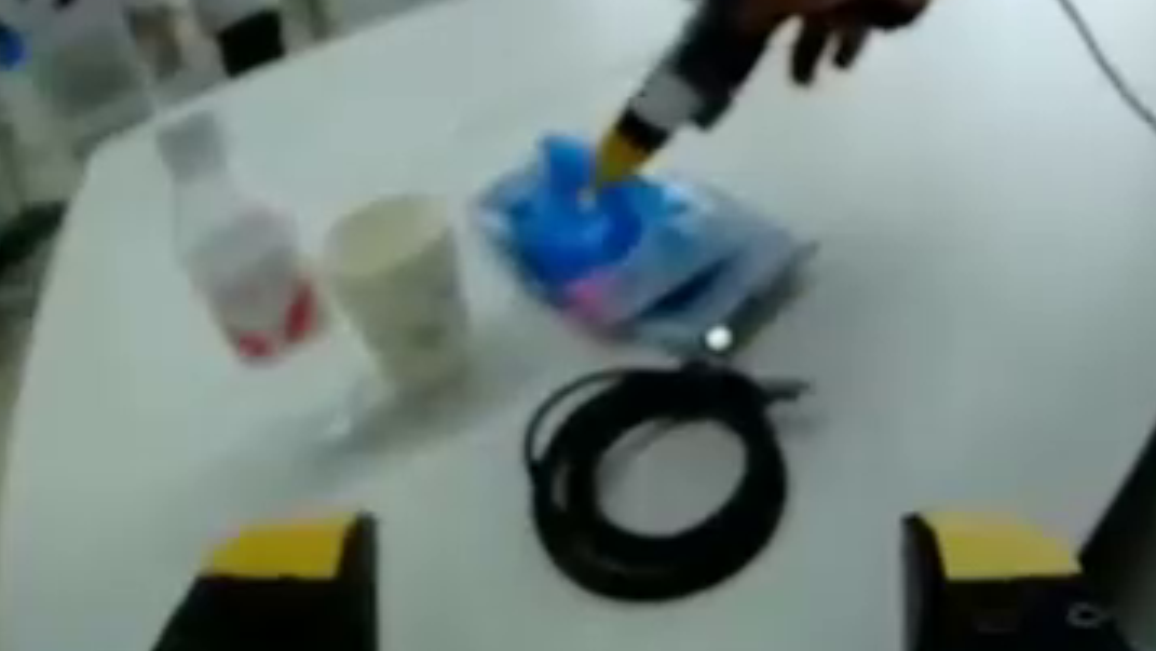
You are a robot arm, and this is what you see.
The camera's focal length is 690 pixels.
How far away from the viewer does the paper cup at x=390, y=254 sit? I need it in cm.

Approximately 30.1 centimetres

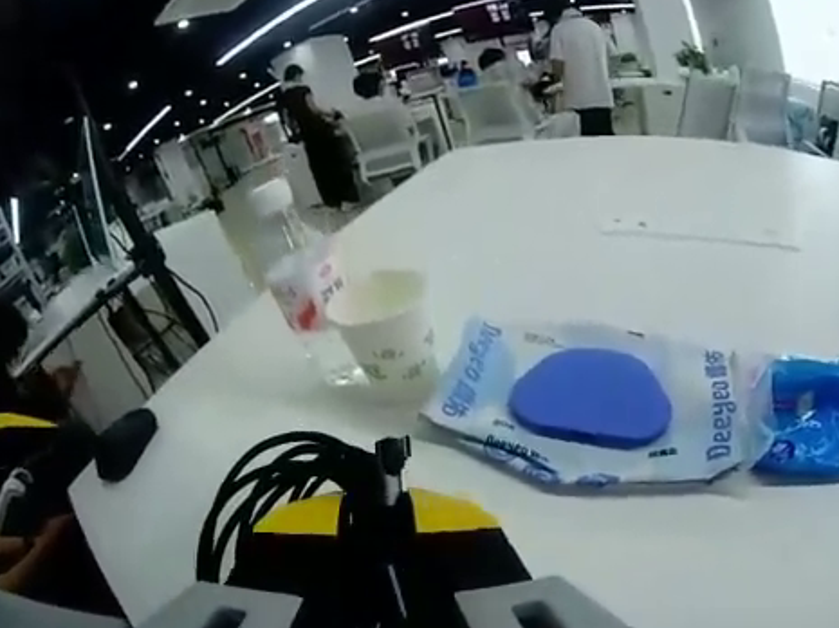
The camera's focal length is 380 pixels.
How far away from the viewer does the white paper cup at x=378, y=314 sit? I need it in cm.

Approximately 25.5 centimetres

